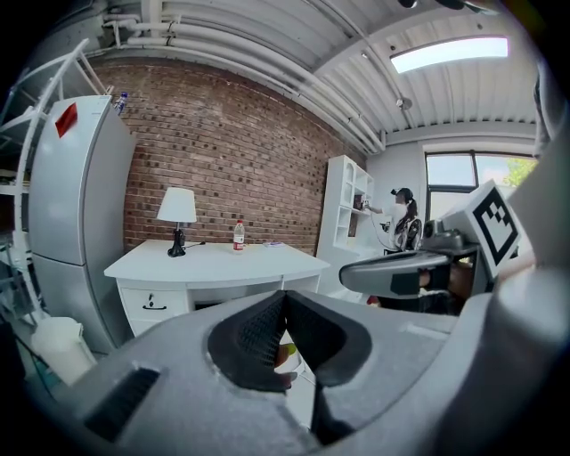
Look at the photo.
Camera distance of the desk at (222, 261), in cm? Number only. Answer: 69.5
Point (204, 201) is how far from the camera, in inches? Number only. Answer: 40.9
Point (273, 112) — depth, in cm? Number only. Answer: 125.6
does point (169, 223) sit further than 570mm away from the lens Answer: yes
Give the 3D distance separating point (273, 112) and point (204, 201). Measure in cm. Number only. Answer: 123.0
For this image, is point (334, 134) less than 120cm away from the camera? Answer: no
